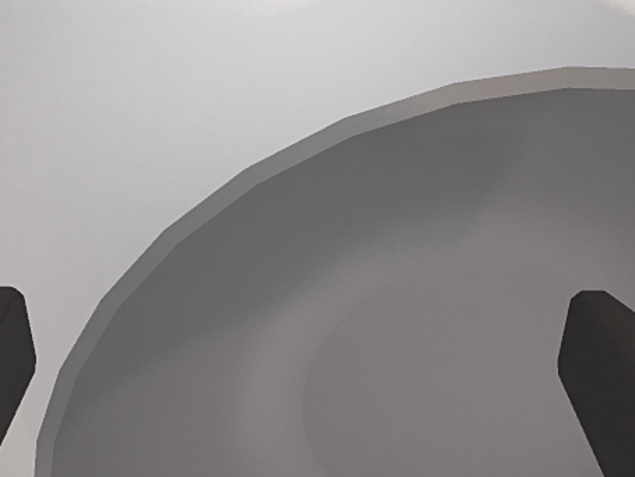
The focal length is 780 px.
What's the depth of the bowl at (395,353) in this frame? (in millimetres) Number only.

180

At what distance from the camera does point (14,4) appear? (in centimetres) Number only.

14.6

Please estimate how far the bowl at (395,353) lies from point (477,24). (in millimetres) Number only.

74

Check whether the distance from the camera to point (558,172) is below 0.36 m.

Yes.

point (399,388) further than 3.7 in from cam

Yes.

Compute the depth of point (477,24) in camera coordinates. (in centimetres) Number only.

15.2

